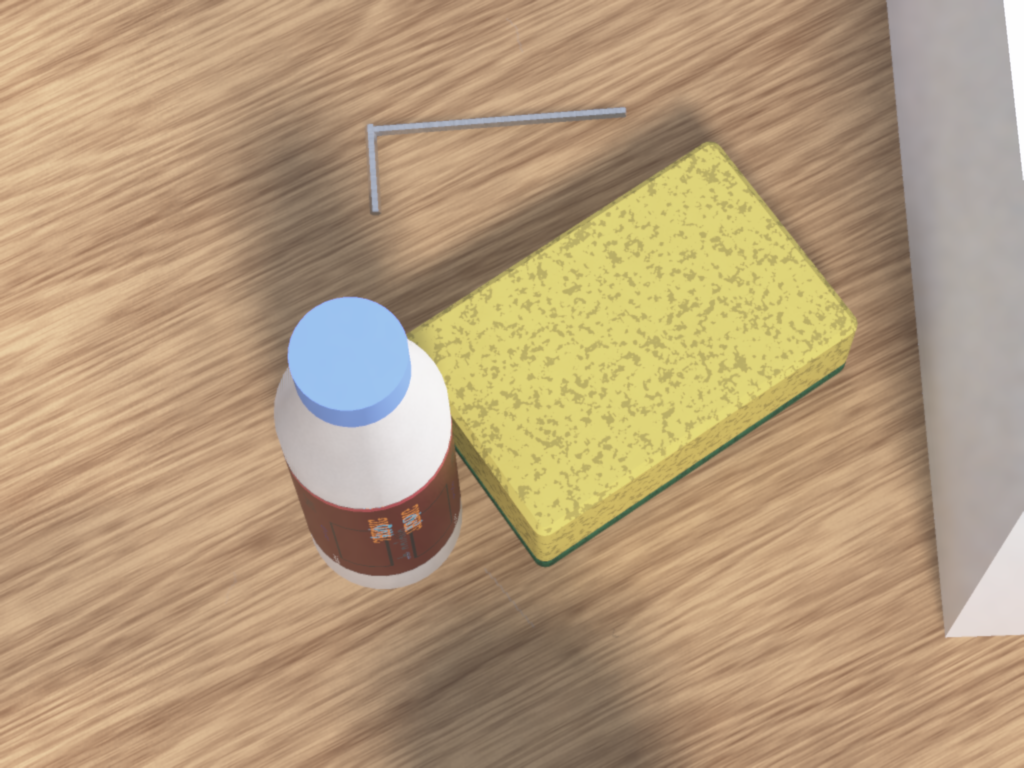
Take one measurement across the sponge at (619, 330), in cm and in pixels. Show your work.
Physical size ≈ 8.0 cm
Edges: (557, 237), (706, 460)
Apparent size = sqrt((706 - 557)^2 + (460 - 237)^2) = 268 px
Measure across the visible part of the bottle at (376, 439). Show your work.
Physical size ≈ 4.5 cm
Edges: (289, 469), (450, 415)
Apparent size = sqrt((450 - 289)^2 + (469 - 415)^2) = 170 px
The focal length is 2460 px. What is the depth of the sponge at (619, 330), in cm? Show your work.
Distance = focal length * physical size / apparent size = 2460 * 8.0 / 268 = 73.4 cm
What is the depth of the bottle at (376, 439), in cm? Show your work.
Distance = focal length * physical size / apparent size = 2460 * 4.5 / 170 = 65.1 cm
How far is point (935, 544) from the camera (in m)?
0.736
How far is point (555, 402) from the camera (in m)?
0.714
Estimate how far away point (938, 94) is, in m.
0.706
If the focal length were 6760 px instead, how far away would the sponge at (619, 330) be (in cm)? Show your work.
Distance = focal length * physical size / apparent size = 6760 * 8.0 / 268 = 201.8 cm
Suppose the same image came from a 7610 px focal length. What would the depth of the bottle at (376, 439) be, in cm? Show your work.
Distance = focal length * physical size / apparent size = 7610 * 4.5 / 170 = 201.4 cm
